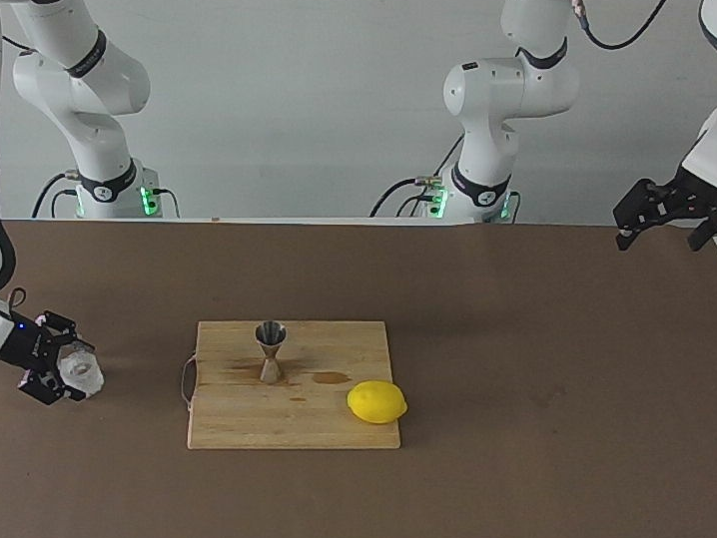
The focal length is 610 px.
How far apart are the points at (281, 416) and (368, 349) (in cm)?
19.9
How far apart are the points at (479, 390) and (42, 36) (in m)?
0.917
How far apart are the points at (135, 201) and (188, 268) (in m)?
0.272
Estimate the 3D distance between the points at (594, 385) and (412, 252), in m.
0.408
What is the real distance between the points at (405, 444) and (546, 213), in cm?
145.2
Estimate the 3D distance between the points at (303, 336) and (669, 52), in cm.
135.7
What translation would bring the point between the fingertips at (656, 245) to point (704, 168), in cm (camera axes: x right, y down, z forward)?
-6.9, -4.5, -18.7
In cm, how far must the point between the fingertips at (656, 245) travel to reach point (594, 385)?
32.8
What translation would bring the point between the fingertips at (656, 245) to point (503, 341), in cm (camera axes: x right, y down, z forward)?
-8.0, 12.4, 31.0
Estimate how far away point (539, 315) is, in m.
1.112
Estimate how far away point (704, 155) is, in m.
0.579
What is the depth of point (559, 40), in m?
1.039
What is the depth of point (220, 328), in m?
1.070
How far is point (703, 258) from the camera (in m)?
1.210
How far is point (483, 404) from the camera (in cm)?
100.7
